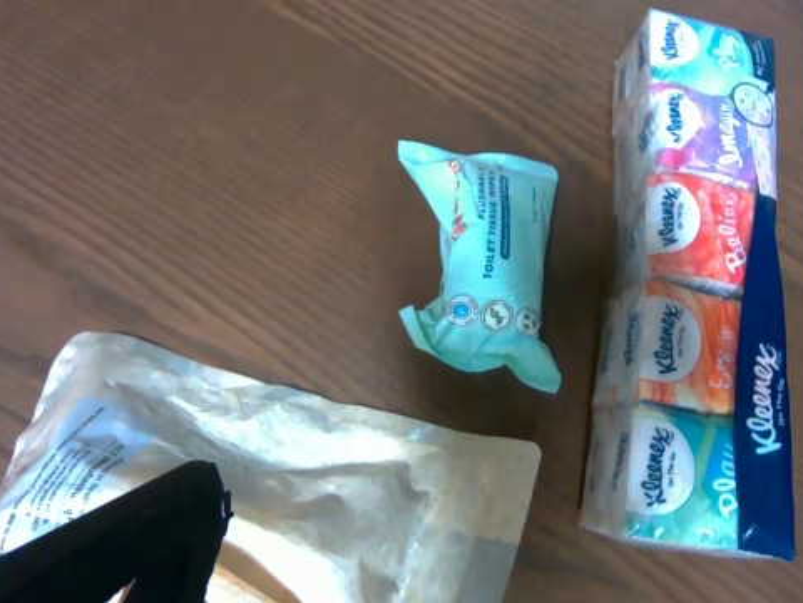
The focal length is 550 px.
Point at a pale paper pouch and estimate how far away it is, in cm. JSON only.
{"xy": [261, 478], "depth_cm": 22.5}
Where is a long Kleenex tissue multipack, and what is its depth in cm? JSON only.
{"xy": [698, 287], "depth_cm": 23.2}
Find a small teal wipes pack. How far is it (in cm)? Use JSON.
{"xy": [482, 260], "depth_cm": 24.1}
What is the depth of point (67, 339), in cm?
25.8
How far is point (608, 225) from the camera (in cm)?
30.6
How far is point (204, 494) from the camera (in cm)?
9.0
